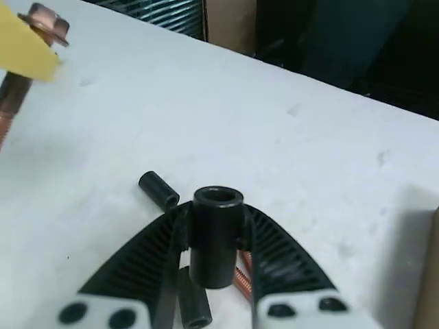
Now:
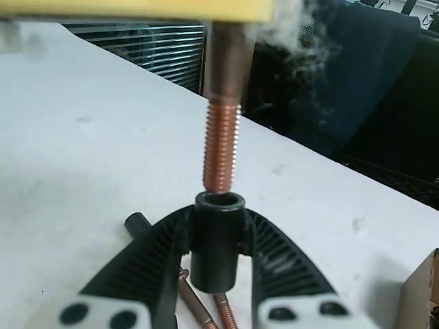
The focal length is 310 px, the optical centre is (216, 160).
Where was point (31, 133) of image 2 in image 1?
[35, 103]
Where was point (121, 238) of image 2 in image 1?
[137, 199]
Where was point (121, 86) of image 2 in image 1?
[119, 43]
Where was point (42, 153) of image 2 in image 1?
[48, 122]
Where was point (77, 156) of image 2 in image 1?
[84, 121]
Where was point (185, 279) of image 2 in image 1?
hidden
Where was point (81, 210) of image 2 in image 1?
[94, 175]
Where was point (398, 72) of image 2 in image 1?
out of view
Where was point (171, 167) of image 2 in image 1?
[180, 121]
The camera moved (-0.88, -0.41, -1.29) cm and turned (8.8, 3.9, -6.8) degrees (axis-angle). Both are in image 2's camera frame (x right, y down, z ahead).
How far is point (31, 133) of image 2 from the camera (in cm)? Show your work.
Match in image 1: (35, 103)
Lens distortion: small
Corrected for the turn = (35, 103) rotated by (-8.8, -3.9, 6.8) degrees = (15, 127)
Shift in x = 15 - 31 = -16 px
Pixels from centre = 15 - 216 = -201 px
Depth = (focal length · move right - pixels from centre · move ahead) / shift = (310 · (-0.88) - (-201) · (-1.29)) / (-16) = (-272.8 - 259.29) / (-16) = -532.09 / (-16) = 33.3 cm
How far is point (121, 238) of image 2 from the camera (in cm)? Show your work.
Match in image 1: (137, 199)
Lens distortion: small
Corrected for the turn = (137, 199) rotated by (-8.8, -3.9, 6.8) degrees = (104, 238)
Shift in x = 104 - 121 = -17 px
Pixels from centre = 104 - 216 = -112 px
Depth = (focal length · move right - pixels from centre · move ahead) / shift = (310 · (-0.88) - (-112) · (-1.29)) / (-17) = (-272.8 - 144.48) / (-17) = -417.28 / (-17) = 24.5 cm
